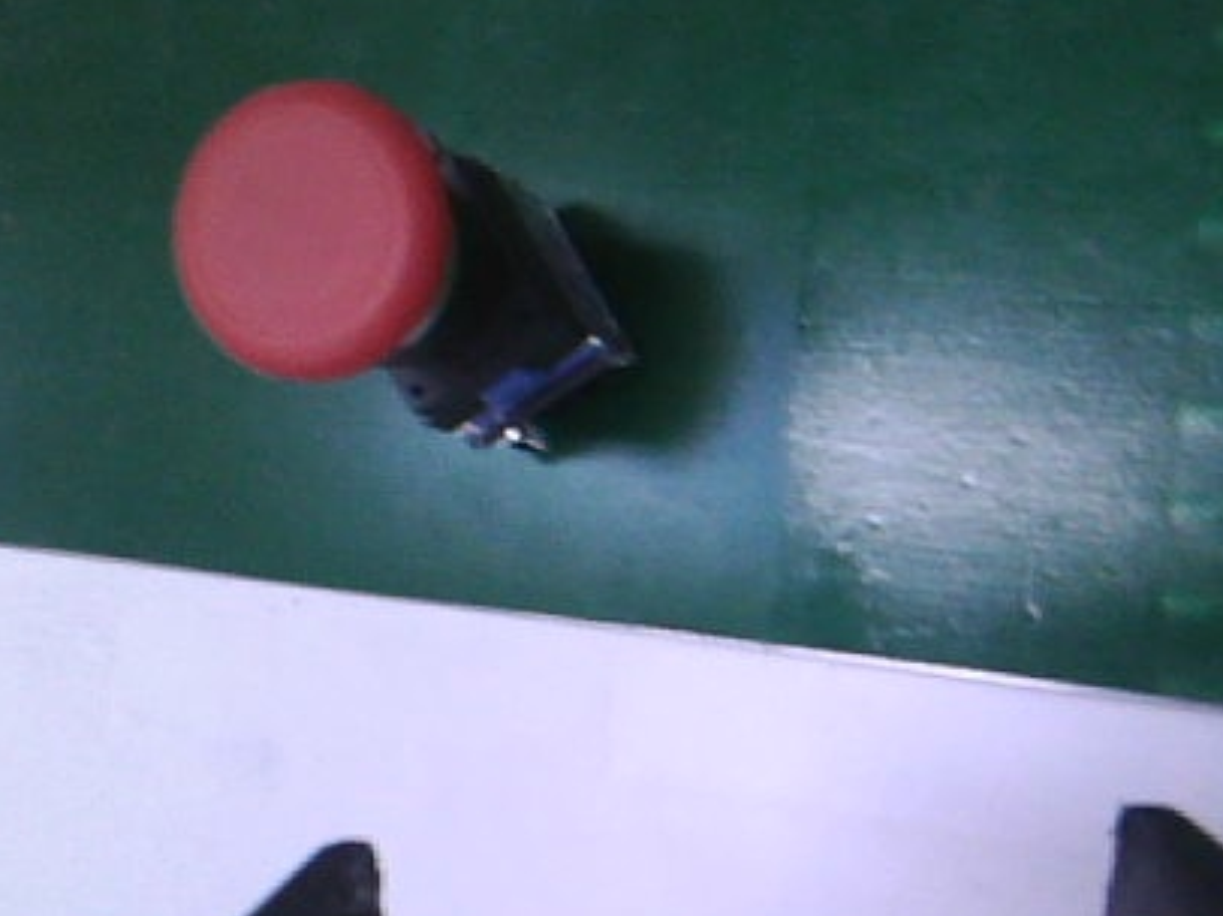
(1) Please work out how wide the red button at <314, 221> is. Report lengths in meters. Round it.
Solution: 0.04 meters
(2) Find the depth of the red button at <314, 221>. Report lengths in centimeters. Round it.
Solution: 20 centimeters
